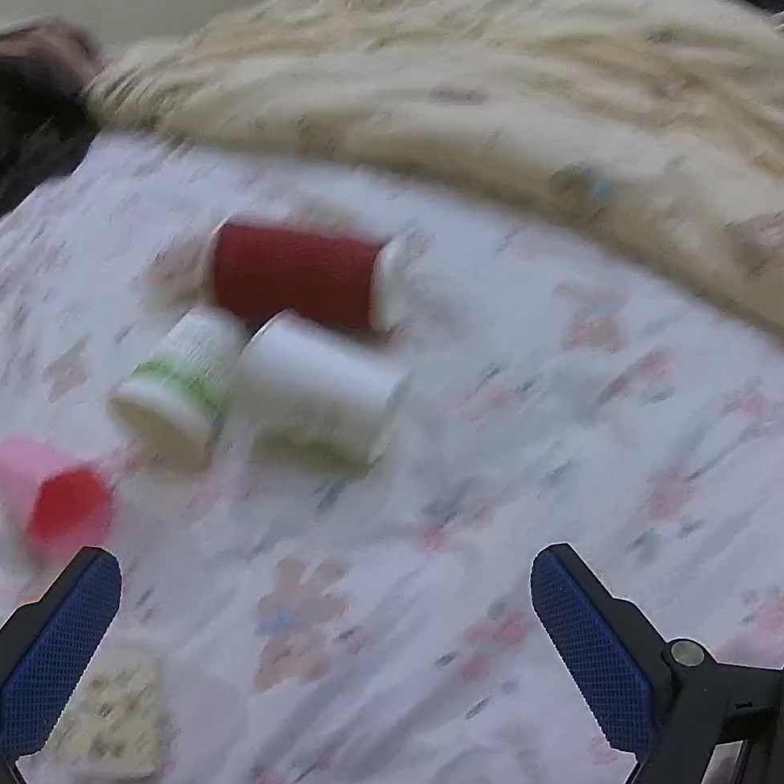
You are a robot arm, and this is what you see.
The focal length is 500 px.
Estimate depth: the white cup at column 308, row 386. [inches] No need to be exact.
10 inches
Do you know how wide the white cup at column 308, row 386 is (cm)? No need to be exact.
9 centimetres
